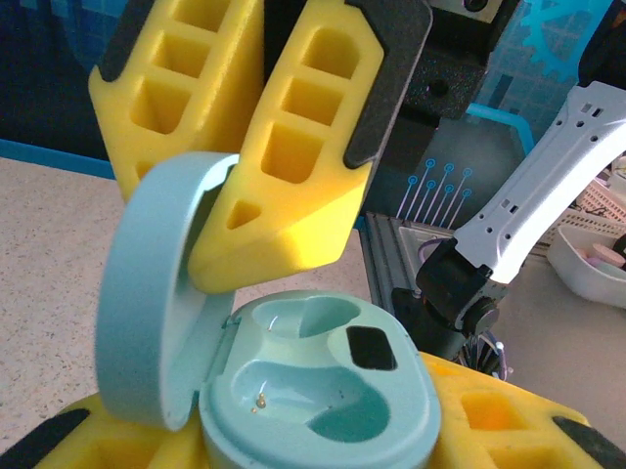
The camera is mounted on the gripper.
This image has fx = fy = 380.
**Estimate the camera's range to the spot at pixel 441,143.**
Around 65.6 centimetres

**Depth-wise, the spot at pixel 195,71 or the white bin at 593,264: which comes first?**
The spot at pixel 195,71

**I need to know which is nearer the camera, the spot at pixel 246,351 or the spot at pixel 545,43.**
The spot at pixel 246,351

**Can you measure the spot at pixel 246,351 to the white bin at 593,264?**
Around 81.5 centimetres

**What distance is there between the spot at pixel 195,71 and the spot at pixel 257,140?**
Around 2.6 centimetres

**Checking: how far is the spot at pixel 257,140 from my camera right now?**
Around 7.1 centimetres

